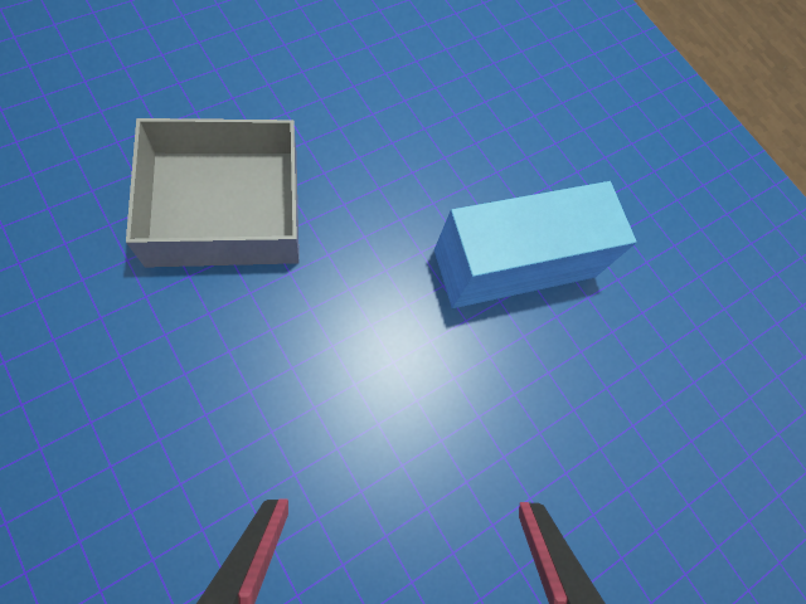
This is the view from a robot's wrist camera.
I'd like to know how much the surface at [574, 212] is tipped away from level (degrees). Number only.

0

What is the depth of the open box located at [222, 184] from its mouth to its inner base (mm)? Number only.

28

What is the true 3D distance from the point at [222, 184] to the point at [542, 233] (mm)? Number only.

174

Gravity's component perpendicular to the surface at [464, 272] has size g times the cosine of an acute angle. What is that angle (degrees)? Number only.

89

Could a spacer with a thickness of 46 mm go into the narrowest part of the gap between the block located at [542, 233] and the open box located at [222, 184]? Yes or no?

Yes.

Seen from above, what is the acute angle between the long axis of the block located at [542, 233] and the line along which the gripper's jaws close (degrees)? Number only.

16

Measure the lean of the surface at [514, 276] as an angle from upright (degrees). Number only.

0

